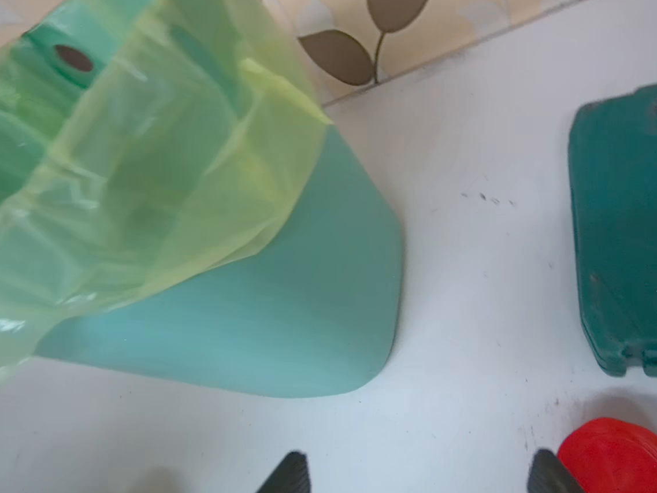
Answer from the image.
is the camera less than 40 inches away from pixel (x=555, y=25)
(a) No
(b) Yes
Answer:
(b) Yes
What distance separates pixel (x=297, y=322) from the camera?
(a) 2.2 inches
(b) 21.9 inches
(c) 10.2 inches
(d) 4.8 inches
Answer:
(c) 10.2 inches
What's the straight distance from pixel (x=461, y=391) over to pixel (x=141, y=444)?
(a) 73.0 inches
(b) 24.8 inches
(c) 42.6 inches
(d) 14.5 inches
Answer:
(d) 14.5 inches
